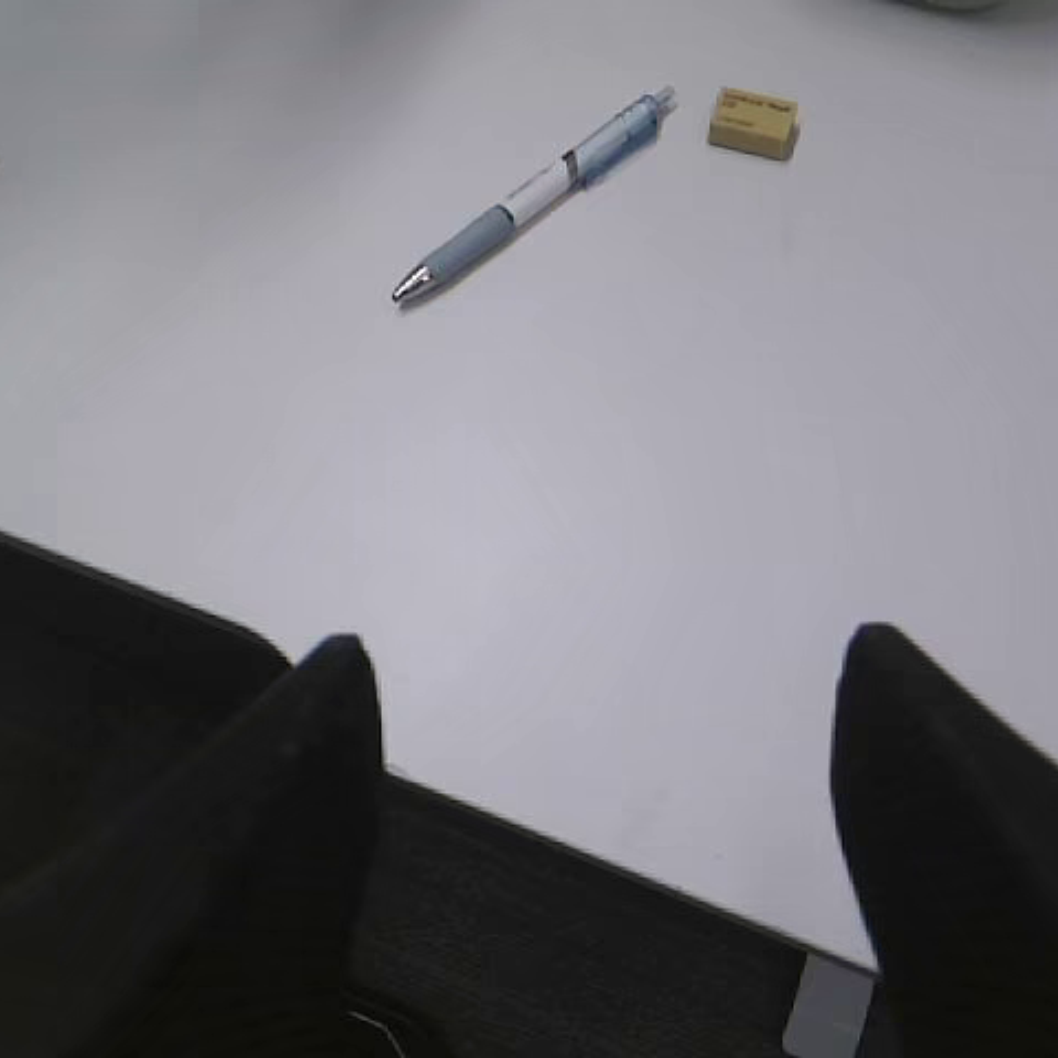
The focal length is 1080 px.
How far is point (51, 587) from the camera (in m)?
1.079
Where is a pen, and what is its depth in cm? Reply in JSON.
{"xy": [633, 126], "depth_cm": 42.5}
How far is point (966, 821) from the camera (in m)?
0.085
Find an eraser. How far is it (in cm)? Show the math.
Position in the image: (750, 122)
Edge pixels: (715, 114), (797, 133)
Size in pixels = √((797 - 715)² + (133 - 114)²) = 84 px
Real size ≈ 3.3 cm
Distance from the camera = focal length · real size / size in pixels = 1080 · 3.3 / 84 = 42.4 cm
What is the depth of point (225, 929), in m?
0.076
